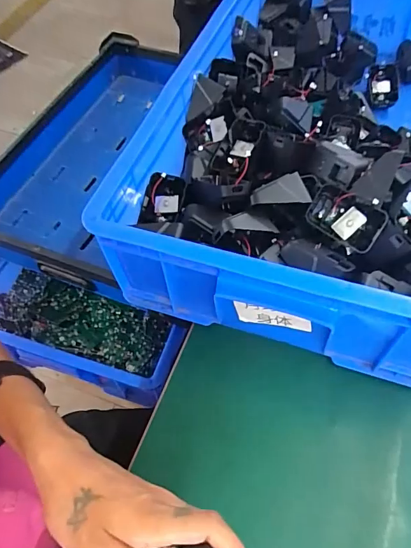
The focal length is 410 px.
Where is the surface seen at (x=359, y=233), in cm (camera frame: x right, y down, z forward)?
(15.2, -3.5, 41.1)

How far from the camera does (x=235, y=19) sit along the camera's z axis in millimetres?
627

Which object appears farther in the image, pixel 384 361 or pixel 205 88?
pixel 205 88

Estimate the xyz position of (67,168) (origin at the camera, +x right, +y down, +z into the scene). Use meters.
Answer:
(-0.294, -0.213, 0.899)

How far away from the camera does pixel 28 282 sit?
31.37 inches

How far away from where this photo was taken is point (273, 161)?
19.19 inches

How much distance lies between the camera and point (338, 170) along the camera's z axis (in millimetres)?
465

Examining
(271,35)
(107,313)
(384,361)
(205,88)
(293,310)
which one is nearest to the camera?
(293,310)

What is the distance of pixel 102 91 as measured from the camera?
41.58 inches

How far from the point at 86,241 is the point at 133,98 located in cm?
47.4

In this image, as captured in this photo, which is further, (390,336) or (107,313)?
(107,313)

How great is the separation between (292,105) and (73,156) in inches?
21.45

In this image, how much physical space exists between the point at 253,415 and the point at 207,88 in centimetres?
41.2

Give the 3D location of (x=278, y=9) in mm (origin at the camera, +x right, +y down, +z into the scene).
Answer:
(119, -426, 735)

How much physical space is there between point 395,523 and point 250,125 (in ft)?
1.437

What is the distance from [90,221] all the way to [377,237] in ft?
0.893

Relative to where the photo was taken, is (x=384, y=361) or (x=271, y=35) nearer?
(x=384, y=361)

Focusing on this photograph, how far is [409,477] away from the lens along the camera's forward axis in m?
0.372

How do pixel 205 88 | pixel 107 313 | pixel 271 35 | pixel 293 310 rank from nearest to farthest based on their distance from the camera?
pixel 293 310 → pixel 205 88 → pixel 271 35 → pixel 107 313

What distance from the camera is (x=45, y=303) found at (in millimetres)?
766

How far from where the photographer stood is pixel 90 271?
25.04 inches

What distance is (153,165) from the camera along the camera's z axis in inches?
19.60

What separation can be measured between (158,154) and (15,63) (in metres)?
2.055
